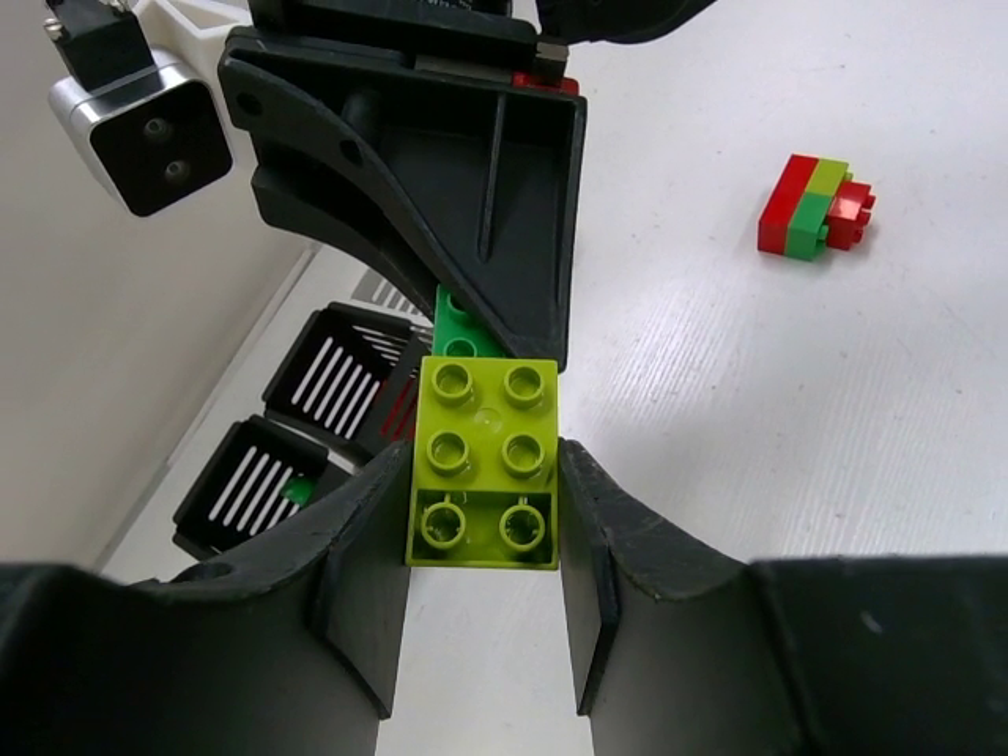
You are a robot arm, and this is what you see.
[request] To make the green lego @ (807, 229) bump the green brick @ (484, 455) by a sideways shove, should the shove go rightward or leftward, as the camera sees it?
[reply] Leftward.
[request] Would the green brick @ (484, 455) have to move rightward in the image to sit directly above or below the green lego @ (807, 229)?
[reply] Yes.
